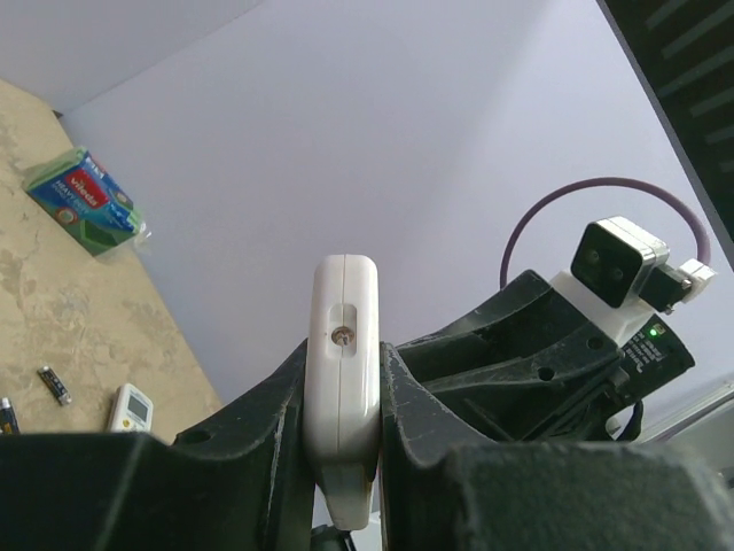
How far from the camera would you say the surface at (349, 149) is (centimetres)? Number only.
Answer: 79.8
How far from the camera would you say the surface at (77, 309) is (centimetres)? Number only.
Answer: 52.9
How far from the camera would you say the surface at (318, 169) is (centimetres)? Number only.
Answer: 79.8
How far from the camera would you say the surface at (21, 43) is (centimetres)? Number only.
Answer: 60.8
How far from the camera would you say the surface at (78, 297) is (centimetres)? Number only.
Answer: 54.2
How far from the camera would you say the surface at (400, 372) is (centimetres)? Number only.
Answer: 11.4
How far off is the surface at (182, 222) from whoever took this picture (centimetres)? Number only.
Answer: 79.3
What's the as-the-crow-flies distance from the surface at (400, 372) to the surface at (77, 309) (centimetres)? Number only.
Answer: 55.1
